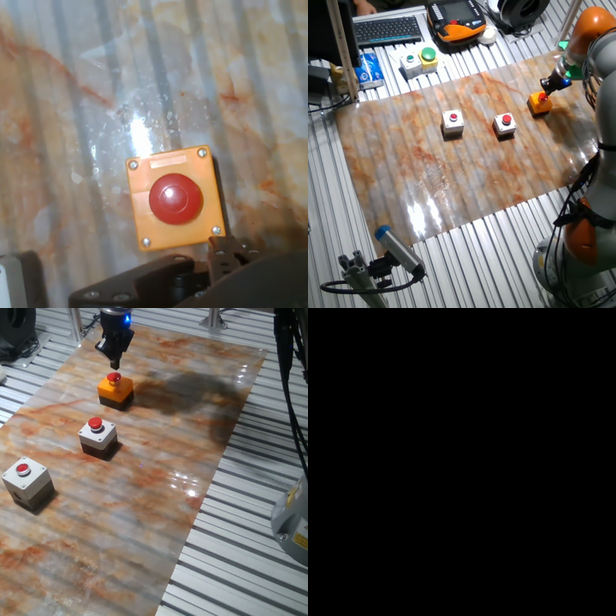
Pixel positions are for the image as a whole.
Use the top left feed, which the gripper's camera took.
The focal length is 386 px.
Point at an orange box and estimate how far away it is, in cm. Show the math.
Pixel: (175, 199)
Opposite edges: (166, 152), (183, 245)
Size in pixels = √((183 - 166)² + (245 - 152)²) = 95 px
Physical size ≈ 7.7 cm
Depth = focal length · physical size / size in pixels = 386 · 7.7 / 95 = 31.3 cm
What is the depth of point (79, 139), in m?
0.39
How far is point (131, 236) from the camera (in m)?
0.38
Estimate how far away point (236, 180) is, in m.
0.38
